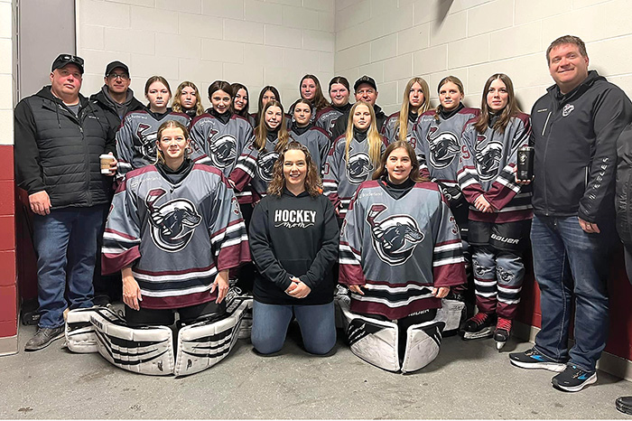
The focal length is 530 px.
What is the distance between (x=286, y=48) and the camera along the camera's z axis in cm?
512

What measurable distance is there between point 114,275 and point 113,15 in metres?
2.14

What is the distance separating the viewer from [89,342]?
292cm

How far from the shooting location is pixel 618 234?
2451 mm

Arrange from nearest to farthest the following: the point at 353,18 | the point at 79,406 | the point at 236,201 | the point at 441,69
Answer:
the point at 79,406
the point at 236,201
the point at 441,69
the point at 353,18

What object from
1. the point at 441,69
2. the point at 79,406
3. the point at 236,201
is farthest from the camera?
the point at 441,69

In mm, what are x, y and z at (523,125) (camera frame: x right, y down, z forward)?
(1196, -492, 3035)

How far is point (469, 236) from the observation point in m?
3.27

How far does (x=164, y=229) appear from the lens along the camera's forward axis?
2.69 m

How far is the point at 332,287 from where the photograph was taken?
2.93 m

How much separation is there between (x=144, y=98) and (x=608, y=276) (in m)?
3.71

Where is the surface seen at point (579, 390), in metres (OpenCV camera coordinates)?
(1.26, 0.86, 2.52)

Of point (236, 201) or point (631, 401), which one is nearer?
point (631, 401)

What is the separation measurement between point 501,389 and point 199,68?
3.63m

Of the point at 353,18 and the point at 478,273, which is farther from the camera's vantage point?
the point at 353,18

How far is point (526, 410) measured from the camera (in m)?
2.31

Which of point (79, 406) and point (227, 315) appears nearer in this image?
point (79, 406)

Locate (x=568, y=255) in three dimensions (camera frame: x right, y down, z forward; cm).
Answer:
(127, 22, 264)

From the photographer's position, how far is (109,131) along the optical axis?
351 centimetres

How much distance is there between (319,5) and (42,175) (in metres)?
3.23

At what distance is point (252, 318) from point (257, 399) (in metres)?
0.77

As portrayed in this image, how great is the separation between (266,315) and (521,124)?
1.81 metres

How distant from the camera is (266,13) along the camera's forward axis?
5000 millimetres
